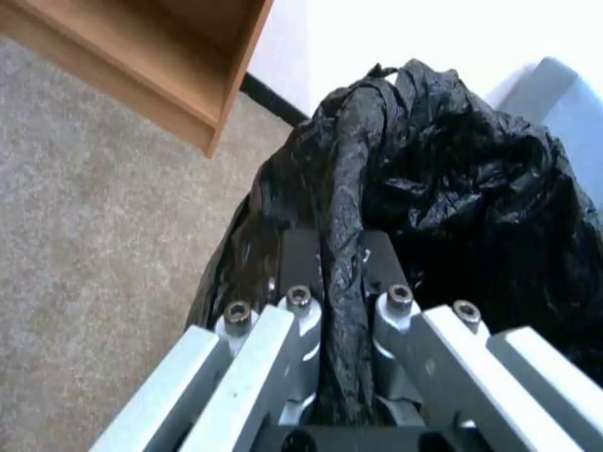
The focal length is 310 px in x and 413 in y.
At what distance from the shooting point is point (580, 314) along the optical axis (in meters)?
0.193

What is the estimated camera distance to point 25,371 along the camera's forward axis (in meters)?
0.300

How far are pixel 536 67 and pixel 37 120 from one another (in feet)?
4.242

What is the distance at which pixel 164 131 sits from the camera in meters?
0.613

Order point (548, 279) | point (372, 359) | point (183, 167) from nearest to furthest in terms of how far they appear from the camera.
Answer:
point (372, 359), point (548, 279), point (183, 167)

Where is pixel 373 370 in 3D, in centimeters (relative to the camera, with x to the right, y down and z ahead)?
(1.8, 2.8, 7.7)

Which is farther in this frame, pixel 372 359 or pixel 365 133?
pixel 365 133

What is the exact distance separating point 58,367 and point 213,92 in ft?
1.603

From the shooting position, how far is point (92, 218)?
0.426m

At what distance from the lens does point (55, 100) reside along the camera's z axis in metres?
0.494

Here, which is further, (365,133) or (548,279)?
(548,279)

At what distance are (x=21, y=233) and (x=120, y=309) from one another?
0.431ft

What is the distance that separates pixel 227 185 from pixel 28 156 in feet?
1.035

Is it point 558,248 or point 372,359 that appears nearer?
point 372,359

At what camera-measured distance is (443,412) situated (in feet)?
0.208

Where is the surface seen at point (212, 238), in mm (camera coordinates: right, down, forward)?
(-157, 18, 539)

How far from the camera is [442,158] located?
7.26 inches

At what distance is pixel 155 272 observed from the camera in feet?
1.442

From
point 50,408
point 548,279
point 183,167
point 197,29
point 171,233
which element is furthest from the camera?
point 197,29

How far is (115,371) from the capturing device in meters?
0.344

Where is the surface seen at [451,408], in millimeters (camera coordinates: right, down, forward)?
(30, 28, 61)

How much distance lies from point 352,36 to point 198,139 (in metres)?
0.513

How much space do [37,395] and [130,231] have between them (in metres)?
0.195
